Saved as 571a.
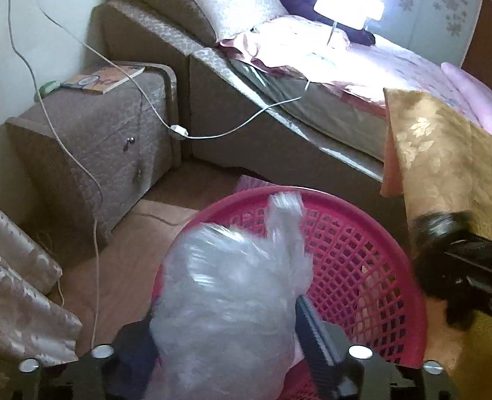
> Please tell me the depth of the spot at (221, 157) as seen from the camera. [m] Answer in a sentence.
I'd estimate 0.993 metres.
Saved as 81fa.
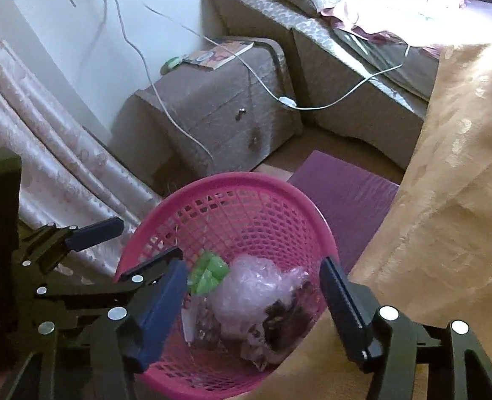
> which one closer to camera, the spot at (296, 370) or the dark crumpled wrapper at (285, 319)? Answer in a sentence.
The spot at (296, 370) is nearer the lens.
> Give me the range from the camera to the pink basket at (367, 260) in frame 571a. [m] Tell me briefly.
Depth: 0.223 metres.
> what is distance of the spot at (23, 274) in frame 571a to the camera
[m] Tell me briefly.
About 0.488 metres.
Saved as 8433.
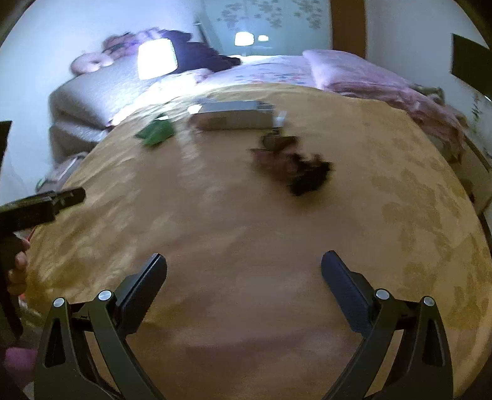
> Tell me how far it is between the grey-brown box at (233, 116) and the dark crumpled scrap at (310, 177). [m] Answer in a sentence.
It's about 0.133 metres.
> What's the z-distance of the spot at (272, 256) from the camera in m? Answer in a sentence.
It's about 0.118 metres away.
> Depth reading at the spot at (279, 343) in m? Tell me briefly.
0.082 metres, roughly.
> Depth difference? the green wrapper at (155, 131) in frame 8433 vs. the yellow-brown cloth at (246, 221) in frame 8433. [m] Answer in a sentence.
My estimate is 0.087 metres.
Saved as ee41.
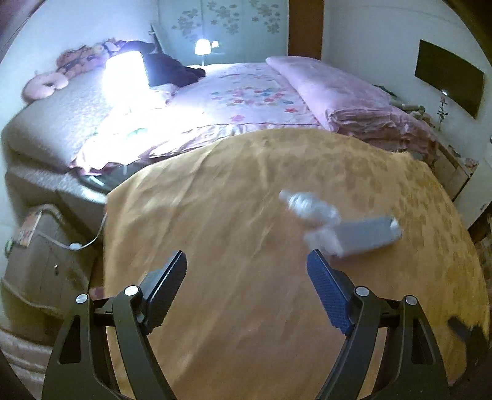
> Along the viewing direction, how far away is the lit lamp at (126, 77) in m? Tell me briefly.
Looks like 0.443 metres.
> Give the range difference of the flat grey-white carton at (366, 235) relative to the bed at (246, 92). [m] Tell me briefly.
Estimated -0.752 metres.
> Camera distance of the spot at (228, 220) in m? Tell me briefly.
Depth: 0.203 metres.
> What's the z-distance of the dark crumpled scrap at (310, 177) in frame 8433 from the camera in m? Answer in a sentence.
Its depth is about 0.125 metres.
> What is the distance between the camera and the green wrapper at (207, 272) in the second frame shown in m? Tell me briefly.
Depth: 0.273 metres.
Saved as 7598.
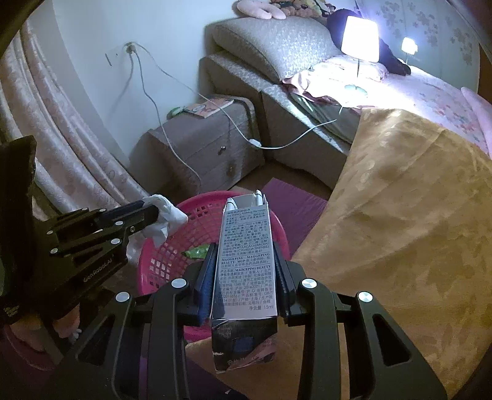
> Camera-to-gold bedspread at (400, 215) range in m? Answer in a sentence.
I'd say 0.133 metres.
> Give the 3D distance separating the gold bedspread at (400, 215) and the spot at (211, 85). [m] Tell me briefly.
Approximately 1.169 metres.
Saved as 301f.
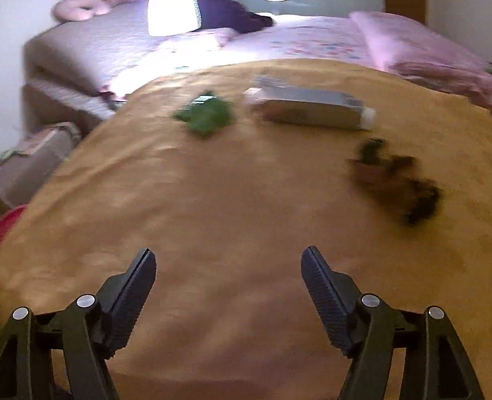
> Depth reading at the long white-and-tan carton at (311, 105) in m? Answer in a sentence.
It's 0.213 metres away.
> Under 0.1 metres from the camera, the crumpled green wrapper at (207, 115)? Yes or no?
No.
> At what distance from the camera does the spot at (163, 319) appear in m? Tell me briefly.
Somewhere near 0.123 metres.
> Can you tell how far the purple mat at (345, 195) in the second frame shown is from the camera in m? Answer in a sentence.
The depth is 0.400 metres.
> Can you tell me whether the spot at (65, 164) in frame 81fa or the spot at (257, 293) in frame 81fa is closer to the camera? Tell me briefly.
The spot at (257, 293) in frame 81fa, it seems.
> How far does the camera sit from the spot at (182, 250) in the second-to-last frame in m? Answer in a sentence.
It's 0.310 metres away.
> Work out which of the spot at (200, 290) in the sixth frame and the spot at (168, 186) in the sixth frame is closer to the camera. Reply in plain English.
The spot at (200, 290) in the sixth frame, by the look of it.
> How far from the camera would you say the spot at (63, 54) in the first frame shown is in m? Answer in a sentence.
Its depth is about 0.654 metres.
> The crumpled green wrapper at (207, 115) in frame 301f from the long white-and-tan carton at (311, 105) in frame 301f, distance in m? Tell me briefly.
Somewhere around 0.102 metres.
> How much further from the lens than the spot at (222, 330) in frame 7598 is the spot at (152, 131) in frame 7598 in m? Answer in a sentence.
The spot at (152, 131) in frame 7598 is farther by 0.778 metres.
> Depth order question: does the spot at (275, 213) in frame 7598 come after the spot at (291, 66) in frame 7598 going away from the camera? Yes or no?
No.
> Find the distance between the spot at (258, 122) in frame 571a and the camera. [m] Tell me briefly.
Around 0.818 metres.
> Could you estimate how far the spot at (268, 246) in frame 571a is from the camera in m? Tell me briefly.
Looks like 0.118 metres.
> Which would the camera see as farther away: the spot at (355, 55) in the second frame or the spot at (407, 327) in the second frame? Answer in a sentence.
It's the spot at (355, 55) in the second frame.
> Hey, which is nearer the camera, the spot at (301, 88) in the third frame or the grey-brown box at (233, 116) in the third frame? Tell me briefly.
the grey-brown box at (233, 116) in the third frame
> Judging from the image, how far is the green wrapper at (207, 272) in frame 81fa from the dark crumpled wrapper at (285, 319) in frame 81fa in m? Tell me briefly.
Close to 0.097 metres.
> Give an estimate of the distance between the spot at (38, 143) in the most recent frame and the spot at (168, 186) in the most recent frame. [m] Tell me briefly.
1.004 metres
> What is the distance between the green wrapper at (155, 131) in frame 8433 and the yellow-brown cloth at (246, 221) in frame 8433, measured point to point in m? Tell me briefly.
Approximately 0.182 metres.
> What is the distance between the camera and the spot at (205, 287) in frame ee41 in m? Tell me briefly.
Depth: 0.156 metres.
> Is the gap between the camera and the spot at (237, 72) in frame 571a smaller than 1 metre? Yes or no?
Yes.
